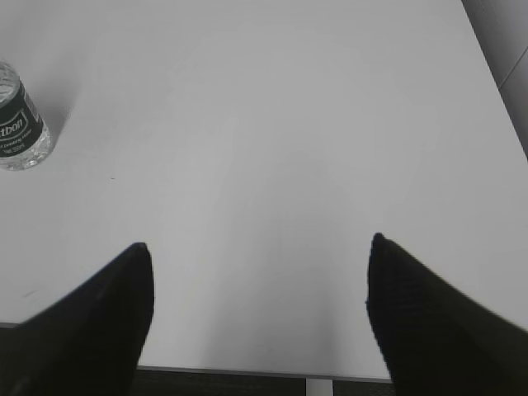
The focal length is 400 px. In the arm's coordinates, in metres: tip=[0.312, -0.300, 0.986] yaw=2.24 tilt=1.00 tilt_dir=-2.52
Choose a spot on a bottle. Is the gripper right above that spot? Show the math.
Bottle: pixel (26, 139)
Going straight down, the gripper lands at: (237, 375)
Gap right in the image ≈ -0.190 m
Gap up in the image ≈ 0.189 m
Image right, in the arm's axes = (cos(yaw), sin(yaw)) = (cos(2.24), sin(2.24)) = (-0.620, 0.784)
Image up, in the arm's axes = (-sin(yaw), cos(yaw)) = (-0.784, -0.620)
Move = gap right * image right + gap up * image up = -0.190 * (-0.620, 0.784) + 0.189 * (-0.784, -0.620) = (-0.030, -0.266) m
Target = tip + move = (0.312, -0.300) + (-0.030, -0.266) = (0.282, -0.566) m
Distance to move = sqrt((-0.030)^2 + (-0.266)^2) = 0.268 m
Lined up (within 0.02 m)? 0.268 >= 0.02, so no
